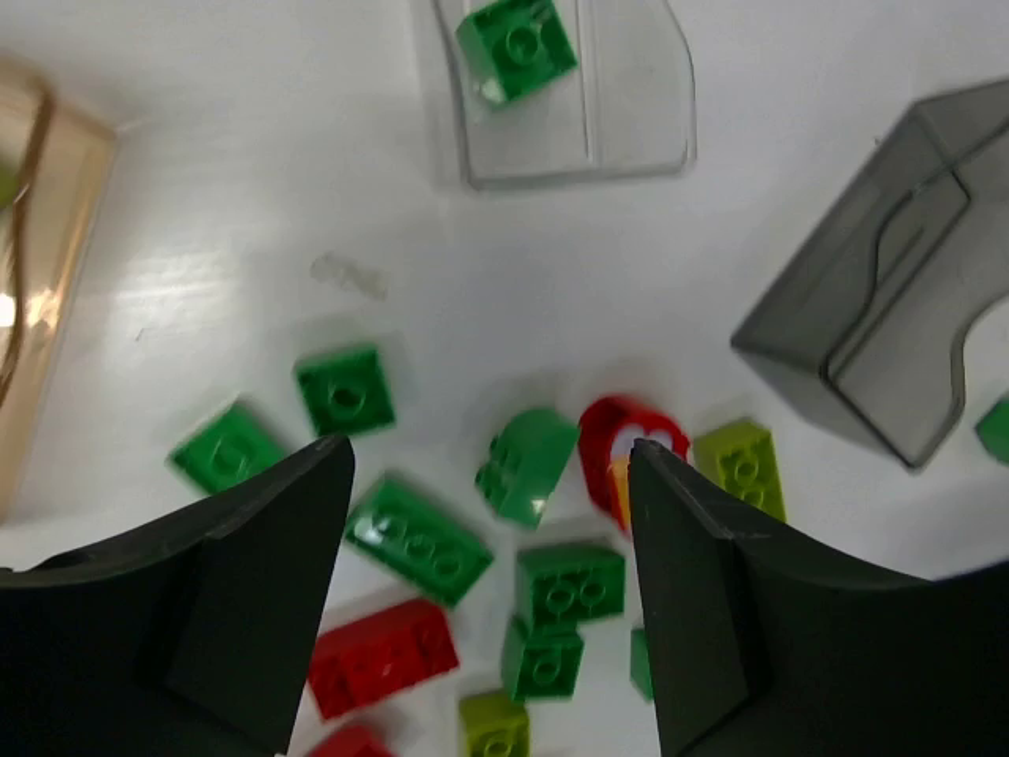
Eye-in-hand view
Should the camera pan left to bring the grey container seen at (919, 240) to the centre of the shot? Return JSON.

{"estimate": "no"}

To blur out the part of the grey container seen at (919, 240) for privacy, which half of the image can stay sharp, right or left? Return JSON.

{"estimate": "left"}

